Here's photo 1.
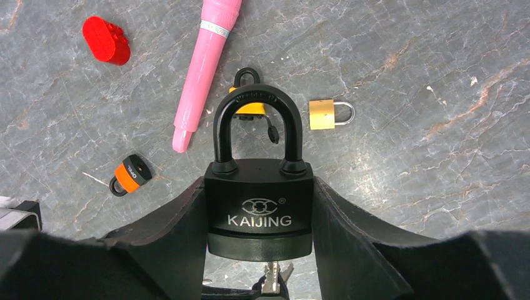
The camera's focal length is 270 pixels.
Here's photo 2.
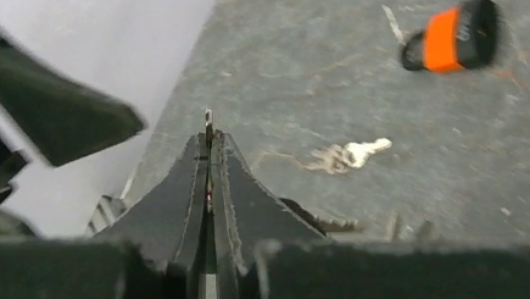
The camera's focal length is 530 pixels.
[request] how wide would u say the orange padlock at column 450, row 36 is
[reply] 43 mm wide.
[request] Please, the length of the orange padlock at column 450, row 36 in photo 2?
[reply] It comes to about 70 mm.
